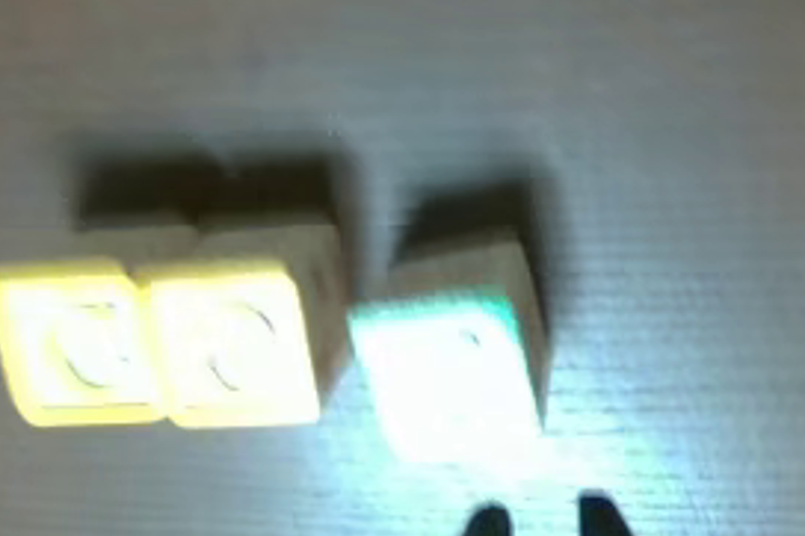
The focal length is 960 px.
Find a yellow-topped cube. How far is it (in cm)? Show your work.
Pixel: (66, 306)
Endpoints: (54, 264), (86, 424)
Span in the image = √((86 − 54)² + (424 − 264)²) = 163 px
Real span ≈ 3.1 cm
Distance from the camera = focal length × real span / span in the image = 960 × 3.1 / 163 = 18.3 cm
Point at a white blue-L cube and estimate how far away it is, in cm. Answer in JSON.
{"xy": [448, 336], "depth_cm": 17.1}
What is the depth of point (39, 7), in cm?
18.9
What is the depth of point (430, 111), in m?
0.189
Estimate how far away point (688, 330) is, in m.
0.198
